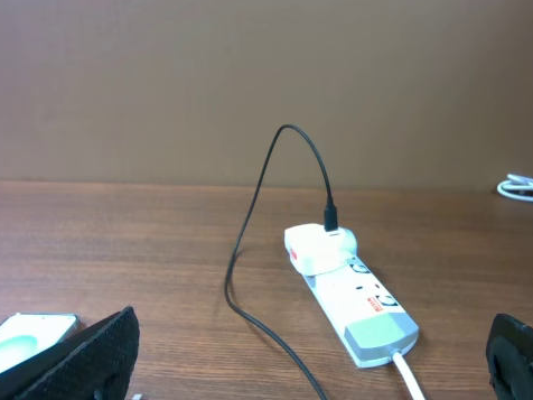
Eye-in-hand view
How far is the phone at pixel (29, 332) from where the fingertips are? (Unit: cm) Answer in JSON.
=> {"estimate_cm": 34.5}
